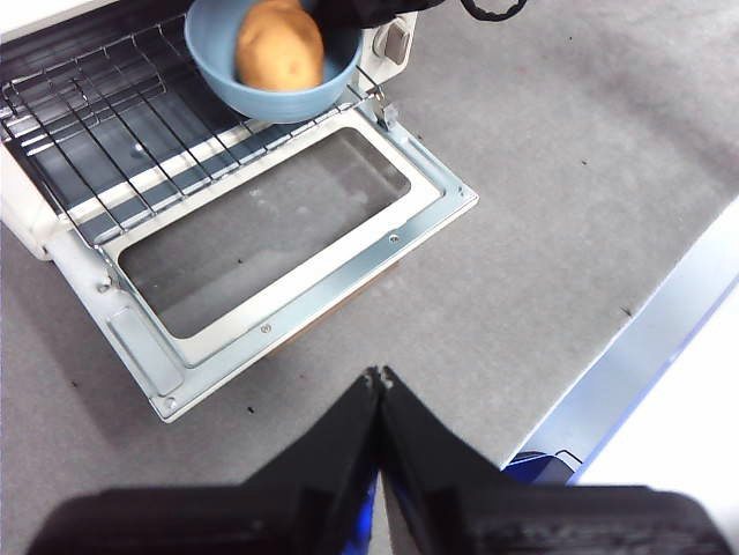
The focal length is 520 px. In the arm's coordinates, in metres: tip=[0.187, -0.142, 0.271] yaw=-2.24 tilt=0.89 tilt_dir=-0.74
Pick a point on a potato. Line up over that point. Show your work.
Potato: at (281, 50)
Where the gripper would land: (349, 524)
Error right in the picture ~ -0.055 m
Error up in the picture ~ 0.268 m
Picture right, in the arm's axes = (cos(yaw), sin(yaw)) = (cos(-2.24), sin(-2.24)) = (-0.620, -0.784)
Picture up, in the arm's axes = (-sin(yaw), cos(yaw)) = (0.784, -0.620)
Move = error right * picture right + error up * picture up = -0.055 * (-0.620, -0.784) + 0.268 * (0.784, -0.620) = (0.244, -0.123) m
Goal = tip + move = (0.187, -0.142) + (0.244, -0.123) = (0.431, -0.265) m
Distance to move = sqrt(0.244**2 + (-0.123)**2) = 0.273 m
Lined up before moving (within 0.02 m)? 0.273 >= 0.02, so no
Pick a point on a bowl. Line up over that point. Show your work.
Bowl: at (271, 101)
Where the gripper would land: (349, 524)
Error right in the picture ~ -0.059 m
Error up in the picture ~ 0.236 m
Picture right, in the arm's axes = (cos(yaw), sin(yaw)) = (cos(-2.24), sin(-2.24)) = (-0.620, -0.784)
Picture up, in the arm's axes = (-sin(yaw), cos(yaw)) = (0.784, -0.620)
Move = error right * picture right + error up * picture up = -0.059 * (-0.620, -0.784) + 0.236 * (0.784, -0.620) = (0.222, -0.100) m
Goal = tip + move = (0.187, -0.142) + (0.222, -0.100) = (0.409, -0.242) m
Distance to move = sqrt(0.222**2 + (-0.100)**2) = 0.243 m
Lined up before moving (within 0.02 m)? 0.243 >= 0.02, so no
